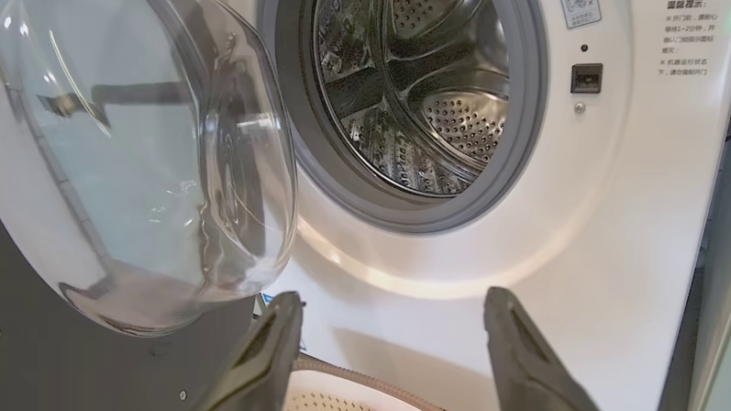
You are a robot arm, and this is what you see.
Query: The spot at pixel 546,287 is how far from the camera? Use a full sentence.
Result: From the viewpoint of this photo, the spot at pixel 546,287 is 16.9 inches away.
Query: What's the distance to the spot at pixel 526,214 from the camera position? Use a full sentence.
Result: From the lens, the spot at pixel 526,214 is about 16.9 inches away.
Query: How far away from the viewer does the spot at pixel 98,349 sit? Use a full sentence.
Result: The camera depth at the spot at pixel 98,349 is 9.5 inches.
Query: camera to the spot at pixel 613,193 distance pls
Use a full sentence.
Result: The spot at pixel 613,193 has a depth from the camera of 13.9 inches.
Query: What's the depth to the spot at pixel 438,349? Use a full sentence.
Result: Seen from the camera, the spot at pixel 438,349 lies at a depth of 22.5 inches.
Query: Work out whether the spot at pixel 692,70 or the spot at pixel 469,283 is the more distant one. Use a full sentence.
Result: Between the spot at pixel 469,283 and the spot at pixel 692,70, the one that lies farther from the camera is the spot at pixel 469,283.
